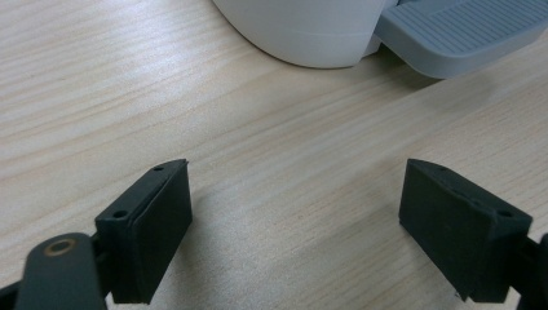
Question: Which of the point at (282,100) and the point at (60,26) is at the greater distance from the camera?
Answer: Probably the point at (60,26).

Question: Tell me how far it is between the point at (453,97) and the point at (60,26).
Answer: About 21.5 centimeters apart.

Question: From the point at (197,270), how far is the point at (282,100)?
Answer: Close to 8.2 centimeters.

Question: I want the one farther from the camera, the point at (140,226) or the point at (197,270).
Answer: The point at (197,270) is deeper.

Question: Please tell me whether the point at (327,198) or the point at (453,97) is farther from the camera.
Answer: The point at (453,97) is the farther one.

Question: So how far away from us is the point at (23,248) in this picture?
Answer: Depth: 9.9 centimeters.

